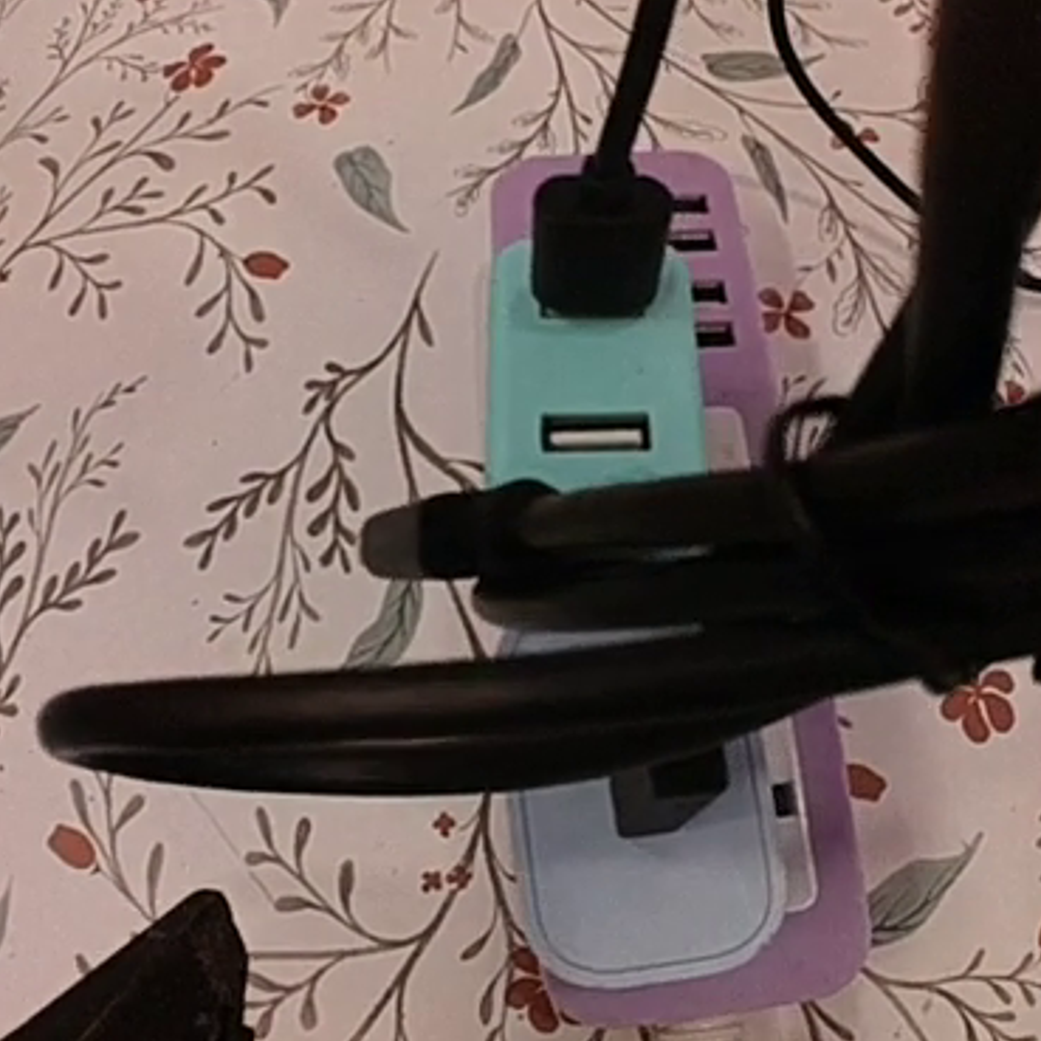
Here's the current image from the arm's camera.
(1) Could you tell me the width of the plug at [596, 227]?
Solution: 0.014 metres or so.
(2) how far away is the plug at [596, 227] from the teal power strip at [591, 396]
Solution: About 0.020 metres.
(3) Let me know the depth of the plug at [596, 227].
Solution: 0.102 metres, roughly.
